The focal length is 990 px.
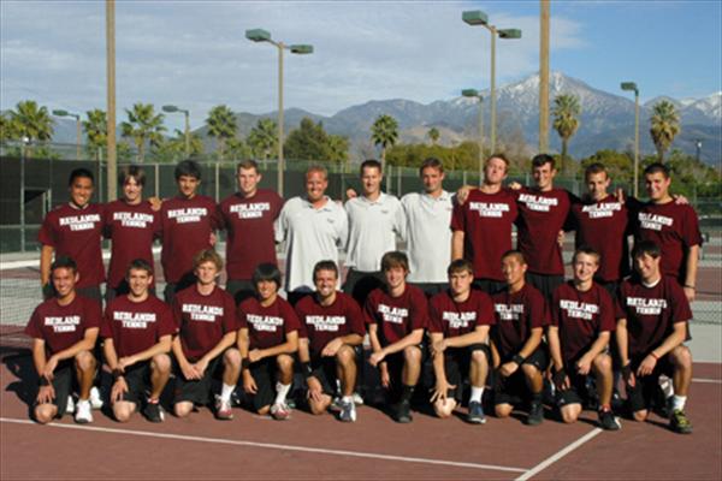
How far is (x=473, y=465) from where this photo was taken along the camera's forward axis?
6332 mm

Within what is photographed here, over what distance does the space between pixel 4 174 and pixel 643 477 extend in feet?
89.9

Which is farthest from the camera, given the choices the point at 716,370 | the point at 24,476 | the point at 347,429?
the point at 716,370

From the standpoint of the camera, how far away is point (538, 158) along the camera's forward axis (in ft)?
25.5

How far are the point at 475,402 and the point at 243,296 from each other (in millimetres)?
2093

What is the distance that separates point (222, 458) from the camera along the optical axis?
21.3 feet

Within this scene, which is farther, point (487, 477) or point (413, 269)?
point (413, 269)

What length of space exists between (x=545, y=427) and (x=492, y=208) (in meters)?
1.76

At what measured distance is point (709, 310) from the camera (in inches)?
569

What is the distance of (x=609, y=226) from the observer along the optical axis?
7746mm

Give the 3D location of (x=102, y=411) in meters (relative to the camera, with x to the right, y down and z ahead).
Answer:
(-2.07, 1.37, 7.93)

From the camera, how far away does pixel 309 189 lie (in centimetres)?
803

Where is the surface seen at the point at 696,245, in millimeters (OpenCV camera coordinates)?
(2578, 42, 7613)

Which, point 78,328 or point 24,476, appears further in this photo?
point 78,328

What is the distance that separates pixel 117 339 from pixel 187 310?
0.59 metres

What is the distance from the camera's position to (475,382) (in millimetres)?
7613

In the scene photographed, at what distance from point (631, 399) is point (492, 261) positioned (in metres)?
1.51

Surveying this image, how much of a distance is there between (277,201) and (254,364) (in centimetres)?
141

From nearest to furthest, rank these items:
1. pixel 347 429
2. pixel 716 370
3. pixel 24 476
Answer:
pixel 24 476
pixel 347 429
pixel 716 370

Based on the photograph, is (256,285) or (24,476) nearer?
(24,476)

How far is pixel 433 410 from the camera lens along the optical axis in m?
7.93

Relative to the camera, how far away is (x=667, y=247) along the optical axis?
25.1 ft

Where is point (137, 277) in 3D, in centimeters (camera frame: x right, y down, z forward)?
(-173, 28, 768)
